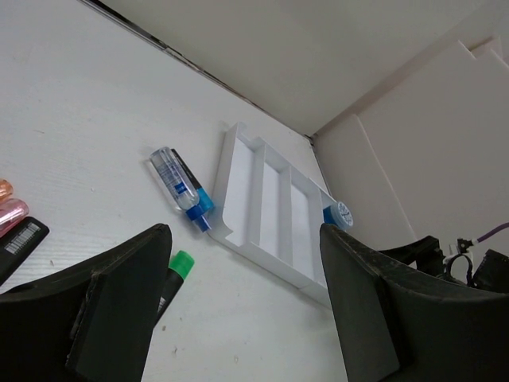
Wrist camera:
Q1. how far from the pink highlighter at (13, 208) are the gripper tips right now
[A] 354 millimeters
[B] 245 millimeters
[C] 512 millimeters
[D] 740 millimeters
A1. B

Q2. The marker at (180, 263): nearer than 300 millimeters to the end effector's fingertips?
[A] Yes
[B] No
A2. A

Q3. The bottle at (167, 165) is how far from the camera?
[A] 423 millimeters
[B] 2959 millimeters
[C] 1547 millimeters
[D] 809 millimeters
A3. A

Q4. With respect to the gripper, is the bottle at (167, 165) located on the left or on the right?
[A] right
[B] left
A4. B

